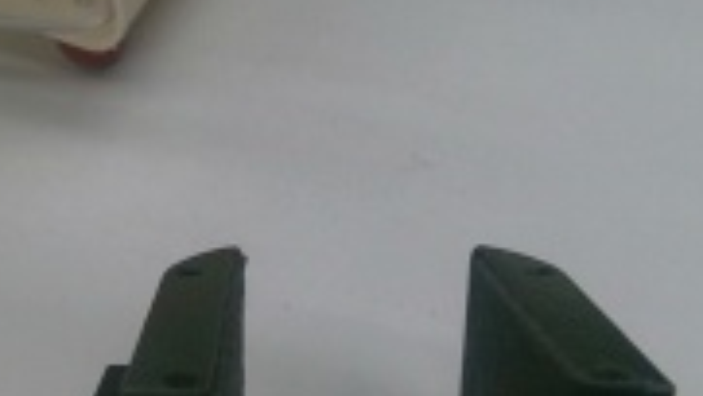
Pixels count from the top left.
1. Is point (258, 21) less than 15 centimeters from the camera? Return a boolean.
false
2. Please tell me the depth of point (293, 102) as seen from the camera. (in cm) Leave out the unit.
20.4
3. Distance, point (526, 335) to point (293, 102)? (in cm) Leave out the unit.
13.0
